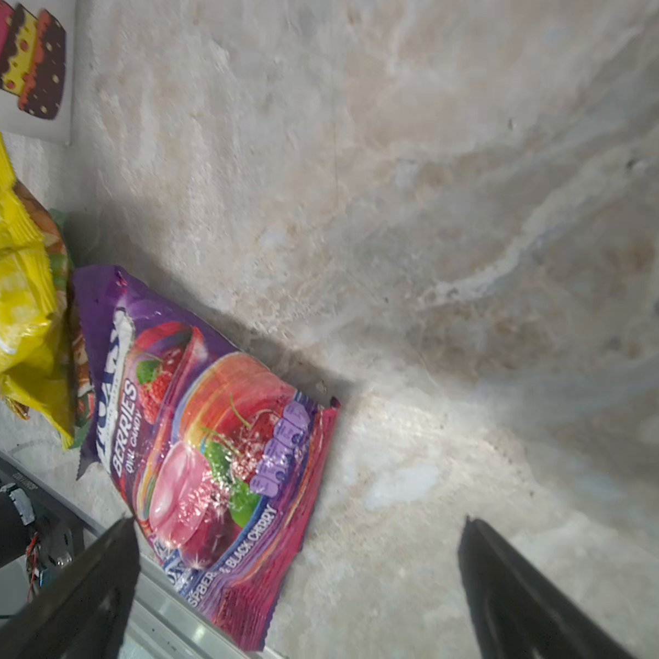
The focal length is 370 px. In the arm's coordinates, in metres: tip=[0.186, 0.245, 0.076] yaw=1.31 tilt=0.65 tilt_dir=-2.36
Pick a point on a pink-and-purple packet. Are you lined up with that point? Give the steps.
Pink-and-purple packet: pixel (210, 442)
Where the gripper would land if lowered vertically: (395, 444)
Offset right in the image ≈ -0.068 m
Offset up in the image ≈ -0.004 m
Image right, in the arm's axes = (cos(yaw), sin(yaw)) = (cos(1.31), sin(1.31)) = (0.258, 0.966)
Image up, in the arm's axes = (-sin(yaw), cos(yaw)) = (-0.966, 0.258)
Move = offset right × image right + offset up × image up = -0.068 × (0.258, 0.966) + (-0.004) × (-0.966, 0.258) = (-0.014, -0.067) m
Goal = tip + move = (0.186, 0.245) + (-0.014, -0.067) = (0.172, 0.178) m
Distance to move = √((-0.014)² + (-0.067)²) = 0.068 m
Lined up (within 0.02 m)? 0.068 ≥ 0.02, so no
